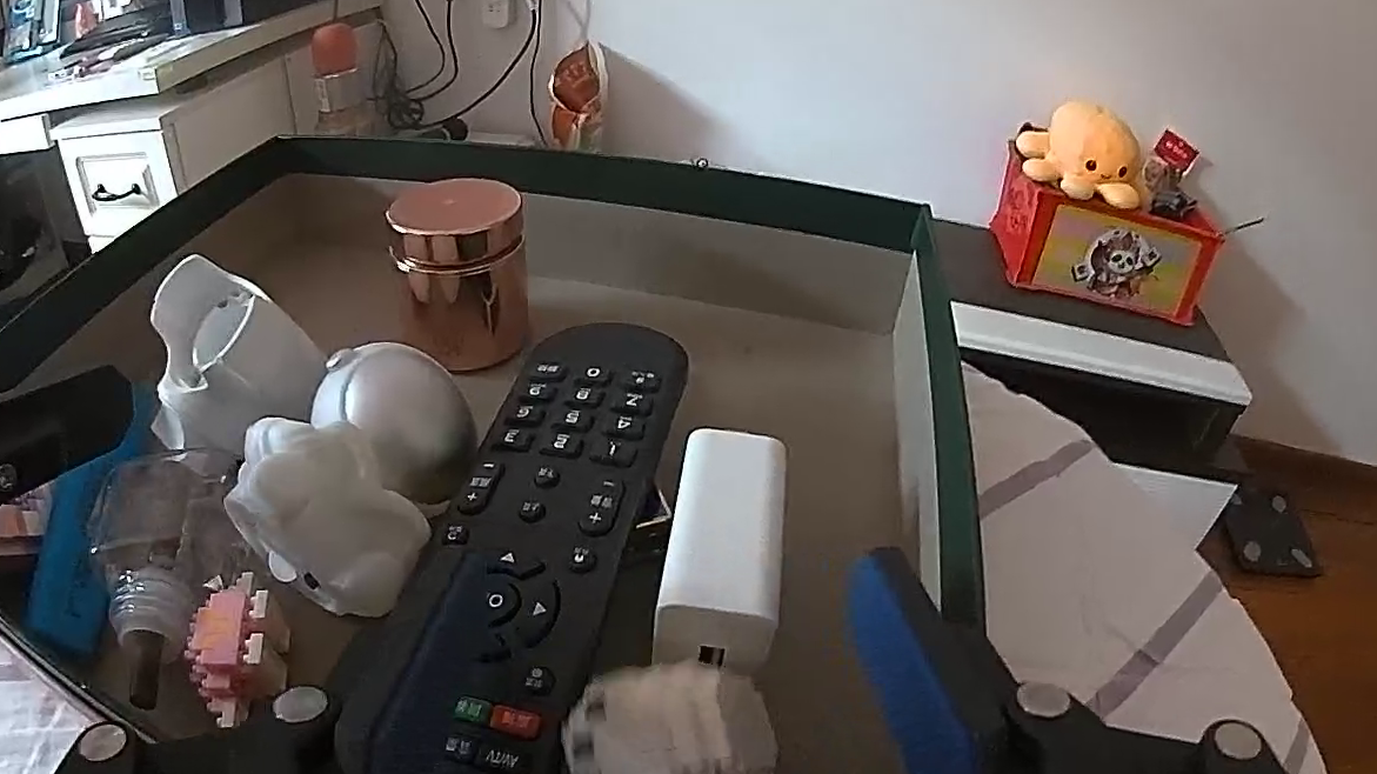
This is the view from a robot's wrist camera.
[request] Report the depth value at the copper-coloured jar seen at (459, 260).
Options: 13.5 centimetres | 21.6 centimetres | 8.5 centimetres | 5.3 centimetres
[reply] 21.6 centimetres
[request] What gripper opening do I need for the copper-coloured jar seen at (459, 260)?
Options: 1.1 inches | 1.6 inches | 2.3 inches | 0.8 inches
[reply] 1.6 inches
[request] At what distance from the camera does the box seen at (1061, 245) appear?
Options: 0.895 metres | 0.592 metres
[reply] 0.895 metres
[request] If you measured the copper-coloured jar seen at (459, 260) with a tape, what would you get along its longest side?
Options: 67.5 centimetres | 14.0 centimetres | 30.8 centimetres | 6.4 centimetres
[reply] 6.4 centimetres
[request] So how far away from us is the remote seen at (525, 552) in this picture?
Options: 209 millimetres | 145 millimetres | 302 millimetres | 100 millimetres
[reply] 145 millimetres
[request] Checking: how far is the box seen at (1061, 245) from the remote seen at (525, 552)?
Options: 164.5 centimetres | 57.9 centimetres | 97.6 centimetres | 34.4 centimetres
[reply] 97.6 centimetres
